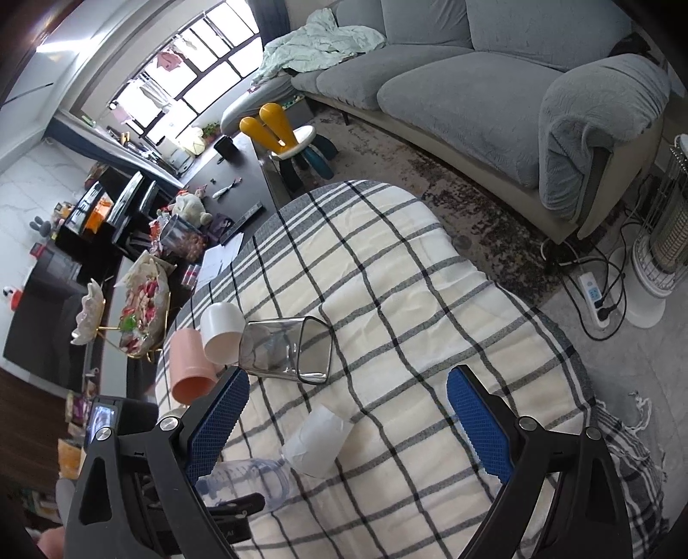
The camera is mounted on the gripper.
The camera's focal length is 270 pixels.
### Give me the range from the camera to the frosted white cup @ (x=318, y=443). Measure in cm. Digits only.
21

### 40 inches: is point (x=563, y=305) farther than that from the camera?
no

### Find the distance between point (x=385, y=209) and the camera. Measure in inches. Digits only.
13

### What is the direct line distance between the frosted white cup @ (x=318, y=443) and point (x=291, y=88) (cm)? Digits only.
234

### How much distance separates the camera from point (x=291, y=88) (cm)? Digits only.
162

